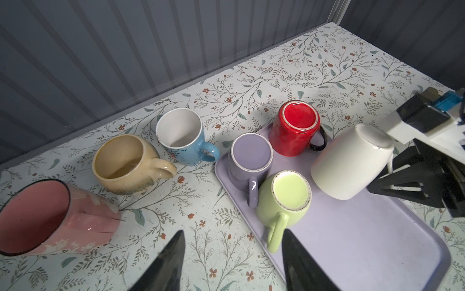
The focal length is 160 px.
### If a robot that mixes up left and right were told to grab the one on the right in this view, which of the green mug near (284, 191) or the pink mug near (55, 218) would it grab?
the pink mug

### If I tell you to grab whichever is farther right in the image, which do you take, the green mug near (284, 191) or the pink mug near (55, 218)?
the green mug

### Which of the gripper's sides, right or left, faces away from the white mug near (352, 160) from the wrist camera's view?
left

### Should a rope on the white mug near (352, 160) be pulled leftwards to centre it in the frame?
yes

### Which side edge of the image is the lilac tray near (375, 247) not close to, right or left?
left

